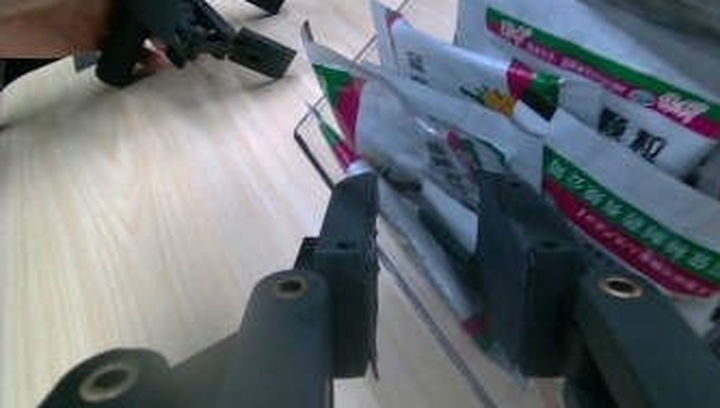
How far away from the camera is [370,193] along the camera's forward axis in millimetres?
93

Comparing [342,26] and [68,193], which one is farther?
[342,26]

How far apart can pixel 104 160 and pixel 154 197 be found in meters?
0.060

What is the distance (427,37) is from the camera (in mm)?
125

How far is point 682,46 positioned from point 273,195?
0.667ft

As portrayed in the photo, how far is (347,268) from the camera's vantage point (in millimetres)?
74

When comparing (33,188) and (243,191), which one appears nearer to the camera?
(243,191)

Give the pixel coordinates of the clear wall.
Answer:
[407,286]

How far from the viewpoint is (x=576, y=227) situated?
0.110 metres

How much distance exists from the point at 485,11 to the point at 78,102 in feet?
1.134

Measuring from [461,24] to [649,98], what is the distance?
51 mm

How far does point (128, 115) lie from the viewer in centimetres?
33.3

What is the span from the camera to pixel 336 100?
0.137 meters

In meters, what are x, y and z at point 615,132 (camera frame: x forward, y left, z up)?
(0.104, -0.059, 0.016)

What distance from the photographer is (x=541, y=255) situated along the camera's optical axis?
0.238 feet

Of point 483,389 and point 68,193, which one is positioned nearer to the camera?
point 483,389

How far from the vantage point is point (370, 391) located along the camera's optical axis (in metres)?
0.181

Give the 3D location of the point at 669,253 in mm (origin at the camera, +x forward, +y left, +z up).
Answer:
(97, -67, -11)
